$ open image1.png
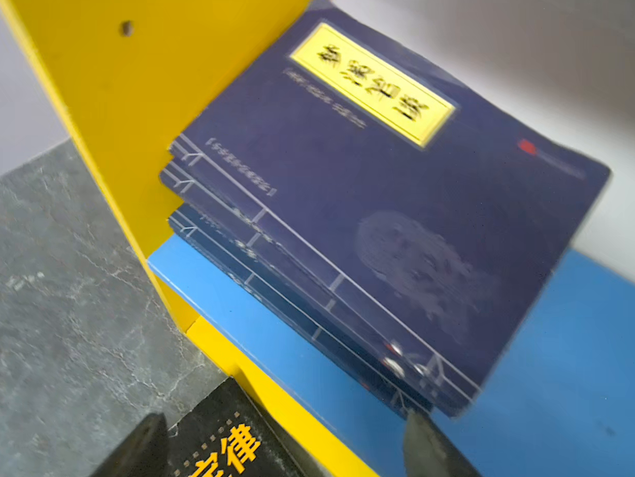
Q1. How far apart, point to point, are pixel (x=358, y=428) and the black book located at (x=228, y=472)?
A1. 142mm

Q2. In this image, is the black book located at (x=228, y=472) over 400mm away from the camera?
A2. No

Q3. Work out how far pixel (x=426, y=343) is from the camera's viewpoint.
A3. 154mm

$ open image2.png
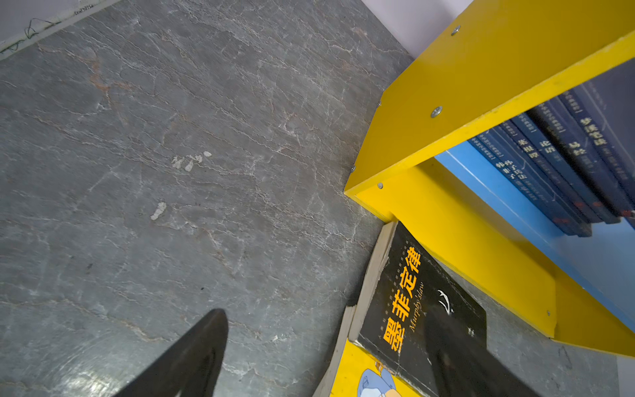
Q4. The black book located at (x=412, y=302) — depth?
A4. 273mm

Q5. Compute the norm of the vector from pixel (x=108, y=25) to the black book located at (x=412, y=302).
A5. 437mm

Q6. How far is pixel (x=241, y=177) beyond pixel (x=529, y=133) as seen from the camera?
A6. 76mm

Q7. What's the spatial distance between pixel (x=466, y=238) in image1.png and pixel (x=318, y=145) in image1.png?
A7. 85mm

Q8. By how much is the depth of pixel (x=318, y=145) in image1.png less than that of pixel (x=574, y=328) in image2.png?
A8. 217mm

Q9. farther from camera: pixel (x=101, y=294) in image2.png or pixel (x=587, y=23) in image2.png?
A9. Pixel (x=101, y=294) in image2.png

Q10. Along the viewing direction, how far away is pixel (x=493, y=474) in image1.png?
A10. 187mm

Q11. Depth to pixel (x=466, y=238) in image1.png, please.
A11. 172mm

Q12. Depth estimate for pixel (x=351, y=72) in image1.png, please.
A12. 204mm

